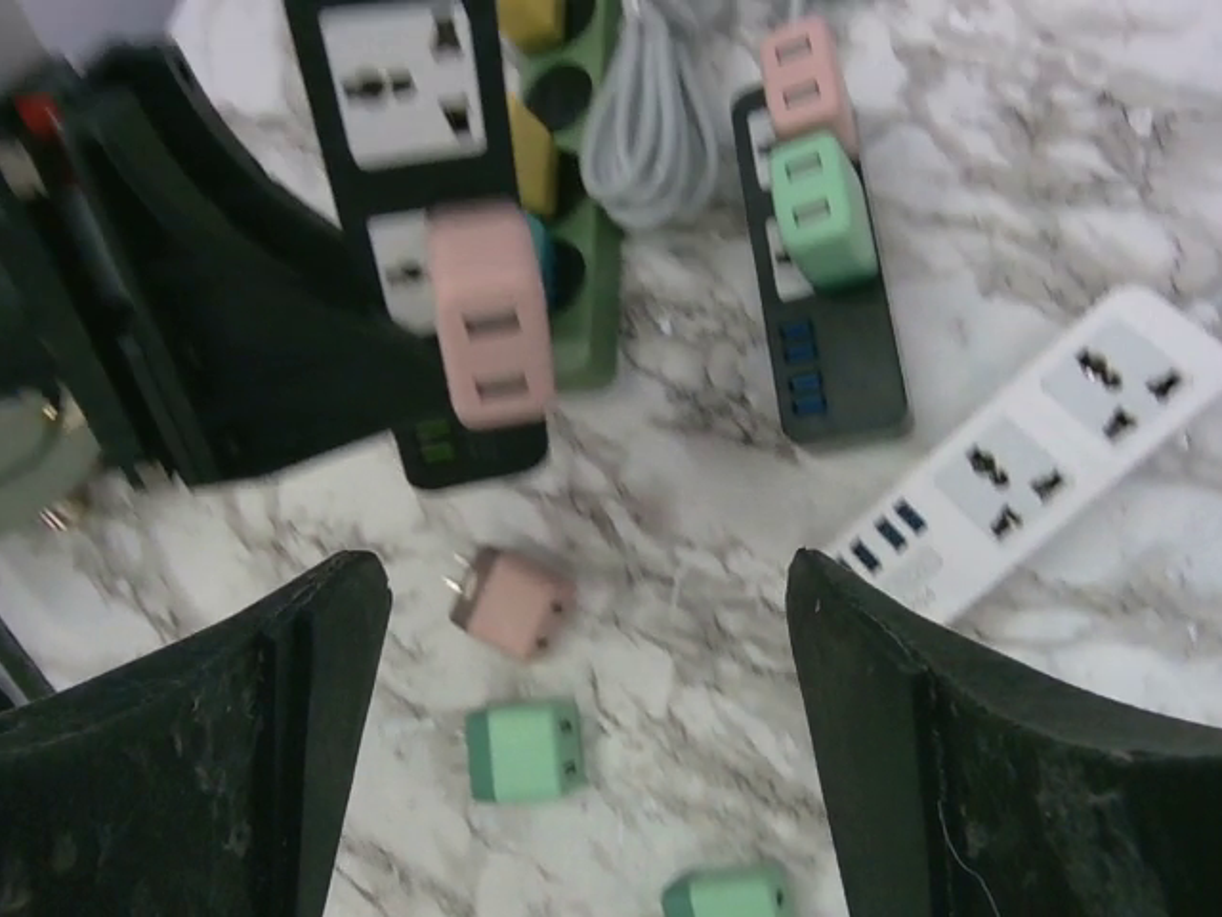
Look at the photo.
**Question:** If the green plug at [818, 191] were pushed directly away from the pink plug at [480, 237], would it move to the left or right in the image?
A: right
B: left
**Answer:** A

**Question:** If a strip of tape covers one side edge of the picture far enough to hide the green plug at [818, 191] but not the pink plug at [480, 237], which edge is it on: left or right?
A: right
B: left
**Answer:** A

